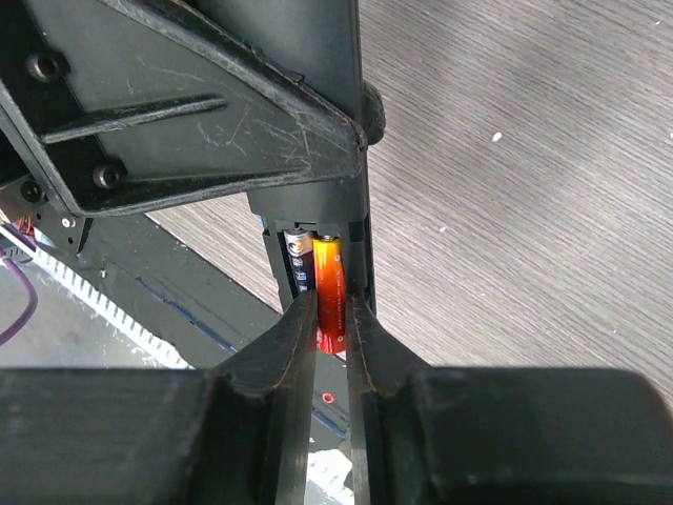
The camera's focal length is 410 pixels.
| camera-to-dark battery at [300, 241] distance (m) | 0.133 |
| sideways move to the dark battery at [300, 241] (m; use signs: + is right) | -0.009 |
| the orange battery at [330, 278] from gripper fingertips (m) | 0.016 |
